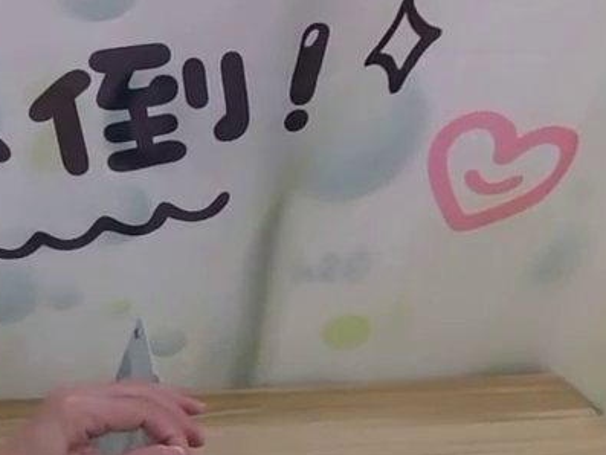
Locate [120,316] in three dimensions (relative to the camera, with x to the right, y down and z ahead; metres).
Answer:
(-0.157, 0.086, 0.626)

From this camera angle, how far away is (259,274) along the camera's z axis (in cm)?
66.2

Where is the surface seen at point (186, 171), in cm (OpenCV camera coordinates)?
(-8.8, -4.8, 56.2)

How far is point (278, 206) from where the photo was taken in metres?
0.62

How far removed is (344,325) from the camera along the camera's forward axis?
0.73 metres

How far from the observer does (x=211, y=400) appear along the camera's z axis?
2.340 ft

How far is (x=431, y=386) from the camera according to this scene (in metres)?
0.79

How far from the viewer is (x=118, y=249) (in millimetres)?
582

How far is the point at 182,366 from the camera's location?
2.233 feet

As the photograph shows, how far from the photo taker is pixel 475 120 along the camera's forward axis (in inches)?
25.90

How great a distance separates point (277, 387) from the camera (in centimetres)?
74.5

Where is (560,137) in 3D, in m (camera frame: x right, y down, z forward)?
(0.203, -0.079, 0.689)
